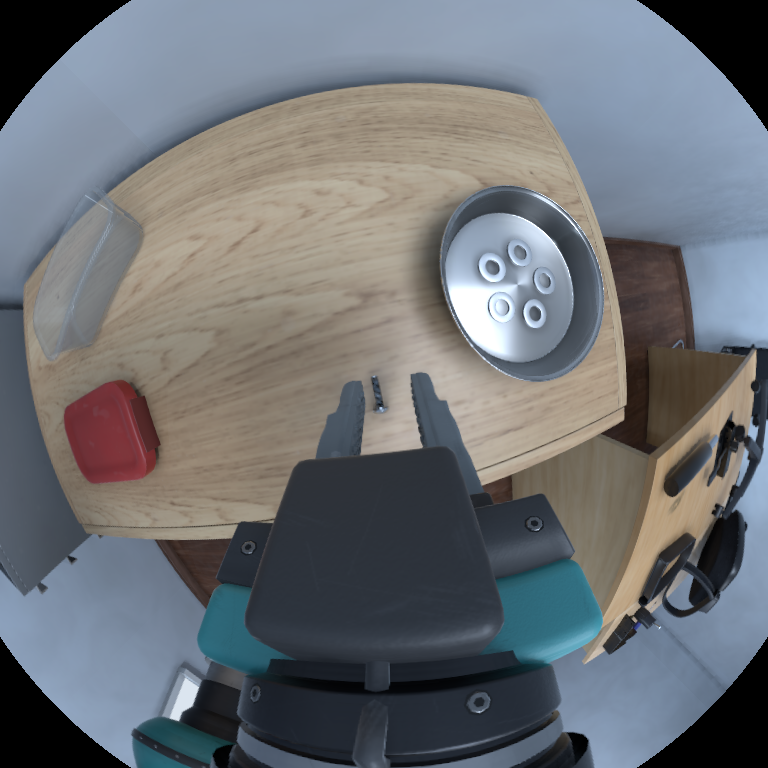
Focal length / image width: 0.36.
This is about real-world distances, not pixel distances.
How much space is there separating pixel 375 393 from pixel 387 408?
14 mm

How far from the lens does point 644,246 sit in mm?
1032

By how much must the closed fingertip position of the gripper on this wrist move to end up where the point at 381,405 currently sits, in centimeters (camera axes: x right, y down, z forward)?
(-0.4, 1.3, 3.6)

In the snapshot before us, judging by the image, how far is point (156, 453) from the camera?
20.2 centimetres

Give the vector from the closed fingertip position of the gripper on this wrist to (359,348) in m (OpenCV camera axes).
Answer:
(-0.020, -0.030, 0.036)

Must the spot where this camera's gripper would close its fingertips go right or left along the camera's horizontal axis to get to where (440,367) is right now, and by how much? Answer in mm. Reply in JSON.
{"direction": "right", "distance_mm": 42}

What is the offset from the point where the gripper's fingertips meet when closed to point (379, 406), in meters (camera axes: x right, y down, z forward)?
(-0.005, 0.013, 0.035)

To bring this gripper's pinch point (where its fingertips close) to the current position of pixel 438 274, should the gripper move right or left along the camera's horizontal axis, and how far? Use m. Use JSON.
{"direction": "right", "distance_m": 0.040}

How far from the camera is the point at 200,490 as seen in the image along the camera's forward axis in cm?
21.1

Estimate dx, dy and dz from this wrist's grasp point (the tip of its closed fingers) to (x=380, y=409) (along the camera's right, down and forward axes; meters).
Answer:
(-0.005, 0.015, 0.034)

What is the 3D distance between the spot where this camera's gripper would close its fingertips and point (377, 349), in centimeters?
4.8

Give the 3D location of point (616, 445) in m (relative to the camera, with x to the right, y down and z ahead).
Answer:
(0.542, 0.143, 0.475)

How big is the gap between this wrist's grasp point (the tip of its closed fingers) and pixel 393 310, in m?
0.068

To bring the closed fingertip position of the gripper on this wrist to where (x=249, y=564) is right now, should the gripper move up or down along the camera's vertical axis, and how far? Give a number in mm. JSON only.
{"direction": "down", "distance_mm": 38}

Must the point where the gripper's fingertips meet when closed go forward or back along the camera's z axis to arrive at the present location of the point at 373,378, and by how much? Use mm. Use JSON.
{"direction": "forward", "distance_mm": 35}

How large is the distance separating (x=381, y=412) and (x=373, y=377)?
26mm

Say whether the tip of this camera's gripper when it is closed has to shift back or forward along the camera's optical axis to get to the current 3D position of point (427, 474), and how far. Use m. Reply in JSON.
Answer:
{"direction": "back", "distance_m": 0.126}

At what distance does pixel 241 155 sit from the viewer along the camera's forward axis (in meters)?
0.168

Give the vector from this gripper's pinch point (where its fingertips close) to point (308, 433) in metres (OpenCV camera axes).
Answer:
(-0.062, 0.036, 0.043)
